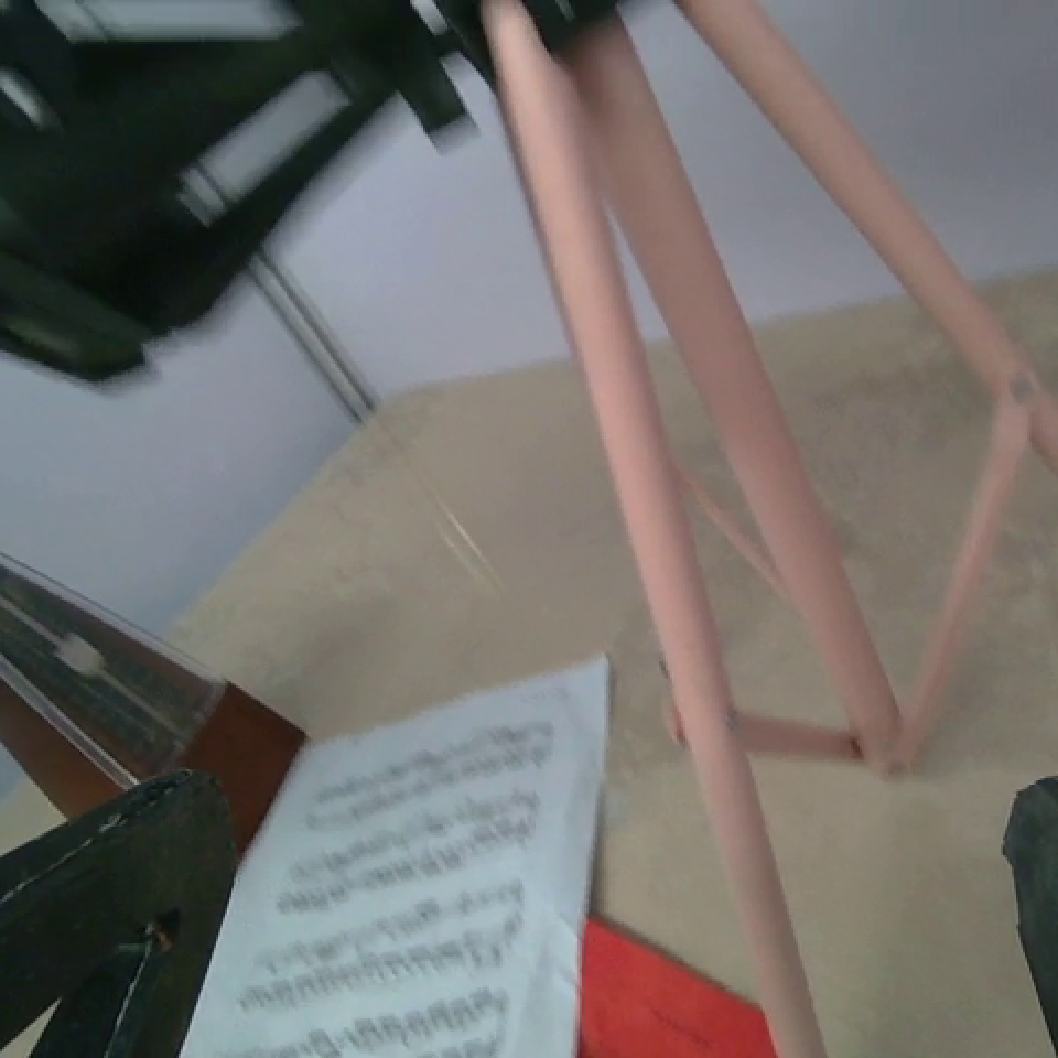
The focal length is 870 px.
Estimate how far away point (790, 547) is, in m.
0.245
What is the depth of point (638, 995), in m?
0.312
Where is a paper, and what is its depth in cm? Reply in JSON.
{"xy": [404, 920], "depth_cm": 38.4}
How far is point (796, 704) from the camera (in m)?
0.387
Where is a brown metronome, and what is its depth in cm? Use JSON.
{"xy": [100, 710], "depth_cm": 44.1}
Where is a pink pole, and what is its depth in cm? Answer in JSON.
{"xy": [541, 109], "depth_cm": 16.4}
